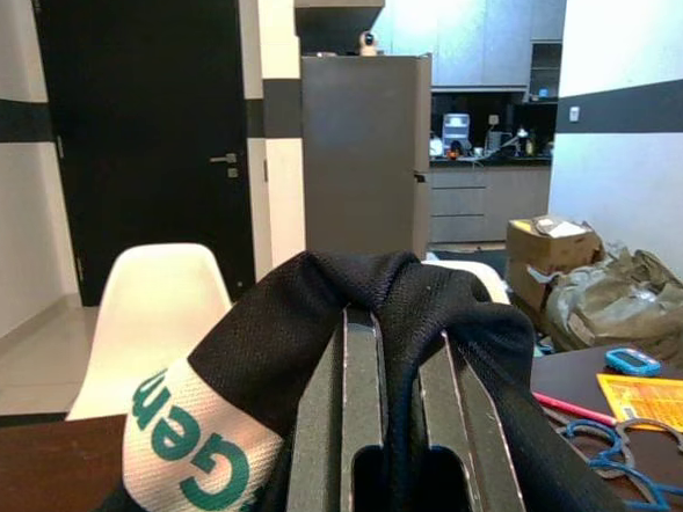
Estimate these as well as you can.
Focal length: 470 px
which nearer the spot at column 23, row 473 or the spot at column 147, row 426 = spot at column 147, row 426
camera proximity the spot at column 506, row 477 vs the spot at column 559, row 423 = spot at column 506, row 477
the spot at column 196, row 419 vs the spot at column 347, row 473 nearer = spot at column 347, row 473
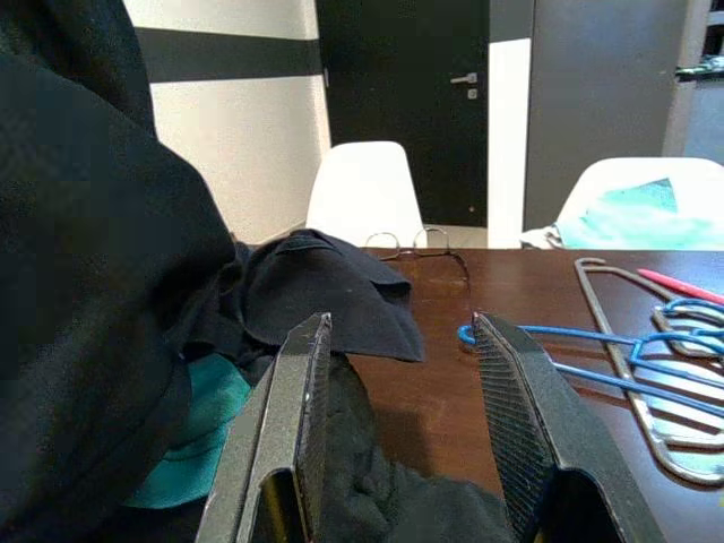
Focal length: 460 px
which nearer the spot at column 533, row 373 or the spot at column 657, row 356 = spot at column 533, row 373
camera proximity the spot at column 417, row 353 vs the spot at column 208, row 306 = spot at column 208, row 306
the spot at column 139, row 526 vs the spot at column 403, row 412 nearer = spot at column 139, row 526
